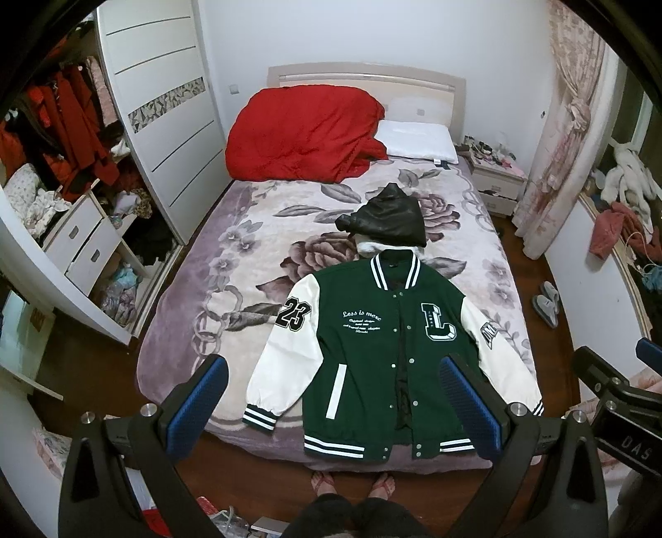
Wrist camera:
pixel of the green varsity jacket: (372, 356)
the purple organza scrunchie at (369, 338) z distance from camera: not in view
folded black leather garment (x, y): (385, 219)
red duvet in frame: yes
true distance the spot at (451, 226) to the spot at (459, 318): 486 millimetres
